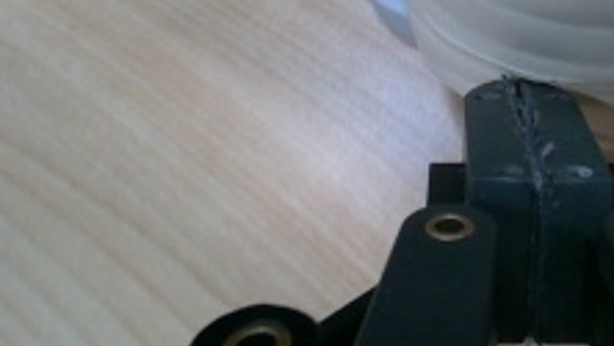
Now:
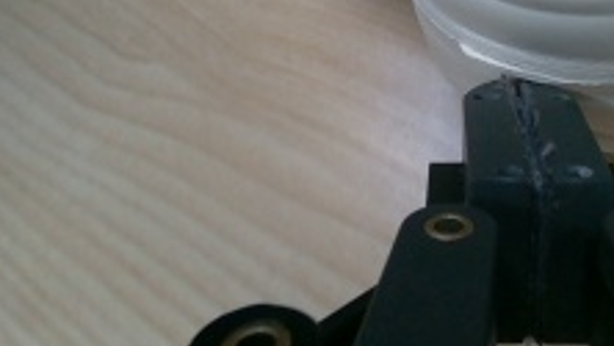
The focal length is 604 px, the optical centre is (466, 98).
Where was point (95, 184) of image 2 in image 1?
out of view
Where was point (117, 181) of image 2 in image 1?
out of view
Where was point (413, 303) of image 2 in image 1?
on the gripper
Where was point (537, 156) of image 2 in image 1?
on the gripper
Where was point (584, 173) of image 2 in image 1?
on the gripper
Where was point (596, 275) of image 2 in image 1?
on the gripper
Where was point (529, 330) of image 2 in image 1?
on the gripper
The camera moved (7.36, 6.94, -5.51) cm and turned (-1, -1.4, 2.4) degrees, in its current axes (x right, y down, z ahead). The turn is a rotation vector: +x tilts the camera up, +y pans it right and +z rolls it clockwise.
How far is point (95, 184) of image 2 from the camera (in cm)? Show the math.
Match in image 1: out of view, so can't triangulate
Depth by eye: about 17.1 cm
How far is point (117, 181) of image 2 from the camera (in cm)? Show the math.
Match in image 1: out of view, so can't triangulate
Depth by eye: about 17.0 cm
